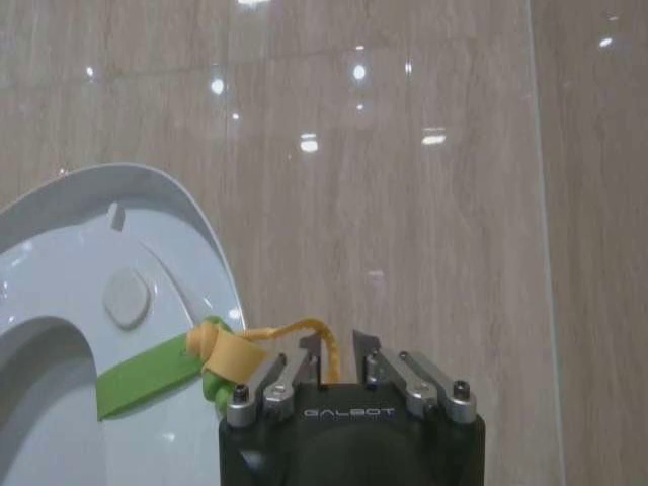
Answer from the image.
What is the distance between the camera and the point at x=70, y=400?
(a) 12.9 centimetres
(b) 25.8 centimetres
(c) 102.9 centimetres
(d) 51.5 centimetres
(b)
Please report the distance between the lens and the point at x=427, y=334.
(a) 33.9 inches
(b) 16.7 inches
(b)
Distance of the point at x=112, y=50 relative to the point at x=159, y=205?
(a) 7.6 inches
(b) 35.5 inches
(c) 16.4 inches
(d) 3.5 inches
(c)
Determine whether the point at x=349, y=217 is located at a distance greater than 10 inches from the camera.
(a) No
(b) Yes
(b)
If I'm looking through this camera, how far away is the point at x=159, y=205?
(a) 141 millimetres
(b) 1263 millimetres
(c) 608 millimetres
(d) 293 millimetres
(d)
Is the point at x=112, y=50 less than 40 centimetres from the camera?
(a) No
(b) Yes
(a)
